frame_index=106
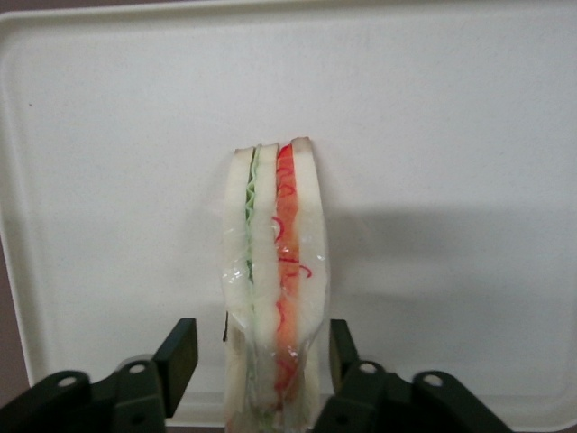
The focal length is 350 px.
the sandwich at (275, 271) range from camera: 15 cm
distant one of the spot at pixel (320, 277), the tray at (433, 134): the tray at (433, 134)
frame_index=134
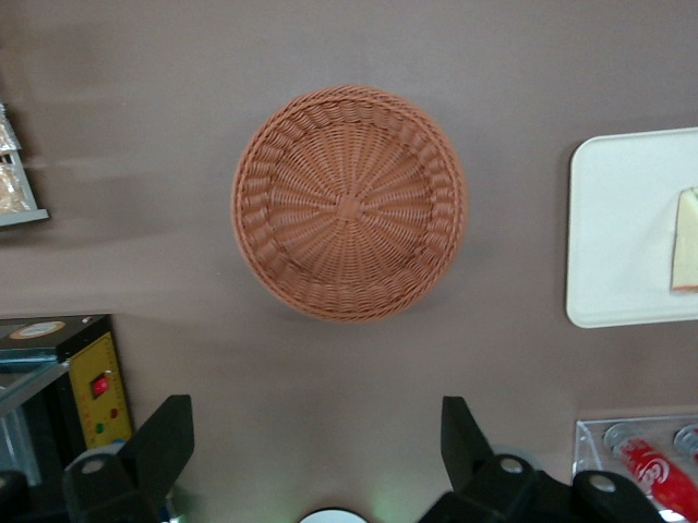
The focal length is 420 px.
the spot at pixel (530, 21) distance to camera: 52 cm
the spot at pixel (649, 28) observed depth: 52 cm
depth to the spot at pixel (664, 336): 62 cm
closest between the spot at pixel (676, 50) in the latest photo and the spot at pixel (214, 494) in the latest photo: the spot at pixel (676, 50) in the latest photo
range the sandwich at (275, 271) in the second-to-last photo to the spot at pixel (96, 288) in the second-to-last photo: 15 cm
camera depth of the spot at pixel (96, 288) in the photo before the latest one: 23 cm
